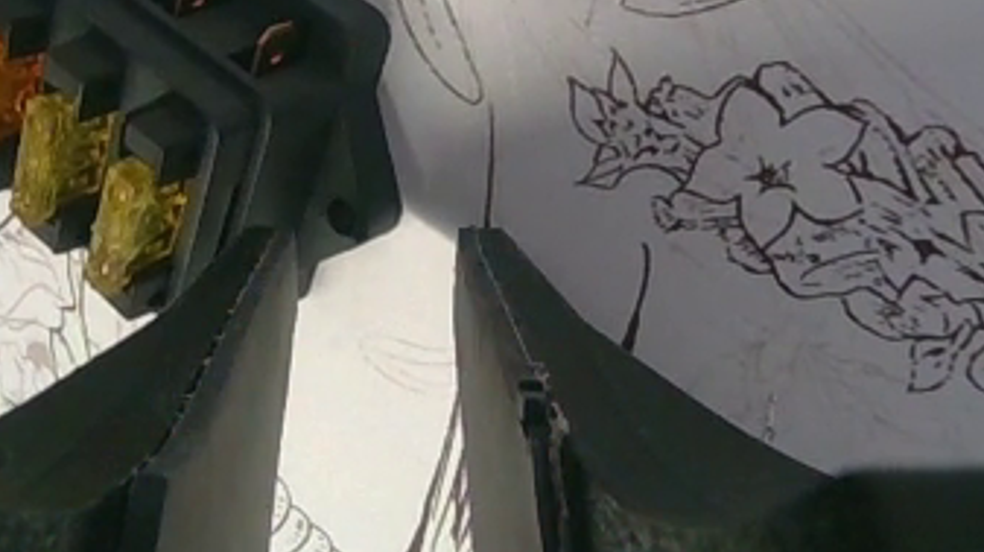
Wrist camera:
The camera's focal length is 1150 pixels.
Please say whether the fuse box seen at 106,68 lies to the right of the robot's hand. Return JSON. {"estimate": false}
